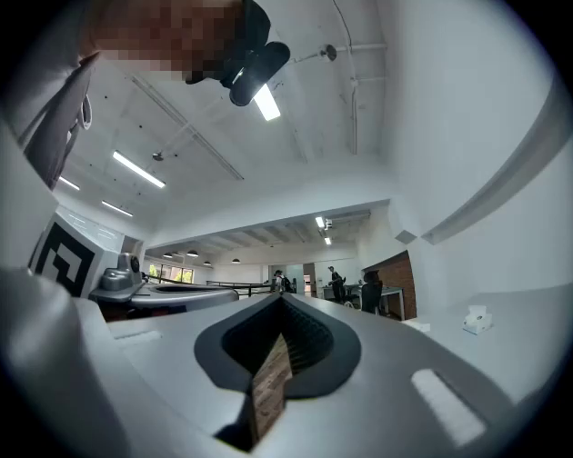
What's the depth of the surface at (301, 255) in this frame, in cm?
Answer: 642.5 cm.
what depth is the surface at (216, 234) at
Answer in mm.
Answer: 2949 mm.
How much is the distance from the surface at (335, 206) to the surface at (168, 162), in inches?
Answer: 150.8 in.
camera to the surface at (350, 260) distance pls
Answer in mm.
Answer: 6142 mm.
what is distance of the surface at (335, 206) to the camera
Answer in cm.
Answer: 202.1 cm.
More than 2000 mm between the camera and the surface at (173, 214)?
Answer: Yep.
